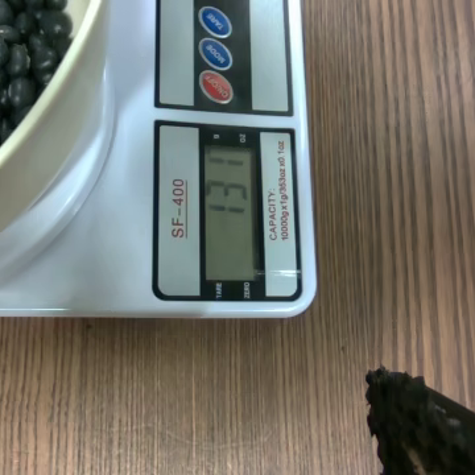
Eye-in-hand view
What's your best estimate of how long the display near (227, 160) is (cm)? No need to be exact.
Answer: It comes to about 5 centimetres.
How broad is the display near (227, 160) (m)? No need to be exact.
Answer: It measures about 0.02 metres.
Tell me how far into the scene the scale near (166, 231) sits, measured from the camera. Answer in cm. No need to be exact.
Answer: The camera is 16 centimetres from the scale near (166, 231).
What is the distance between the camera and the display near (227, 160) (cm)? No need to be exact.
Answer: Roughly 16 centimetres from the viewpoint.
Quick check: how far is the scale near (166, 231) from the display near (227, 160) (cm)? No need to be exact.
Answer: Best guess: 4 centimetres.
